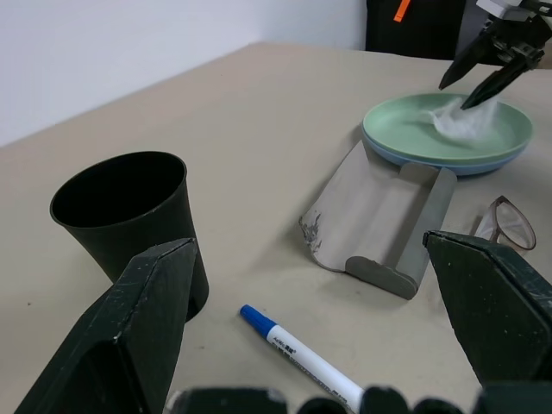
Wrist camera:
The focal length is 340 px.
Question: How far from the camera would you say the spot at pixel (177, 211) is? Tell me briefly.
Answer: Maybe 7.8 in.

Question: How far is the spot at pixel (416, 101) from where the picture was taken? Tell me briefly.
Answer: 18.2 in, roughly.

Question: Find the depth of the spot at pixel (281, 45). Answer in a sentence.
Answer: The spot at pixel (281, 45) sits about 31.6 in away.

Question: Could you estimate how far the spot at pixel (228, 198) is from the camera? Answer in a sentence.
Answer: I'd say 14.1 in.

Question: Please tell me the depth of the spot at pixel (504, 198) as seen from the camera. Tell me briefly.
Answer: Estimated at 11.5 in.

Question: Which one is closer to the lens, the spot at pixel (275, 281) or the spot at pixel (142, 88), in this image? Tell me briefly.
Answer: the spot at pixel (275, 281)

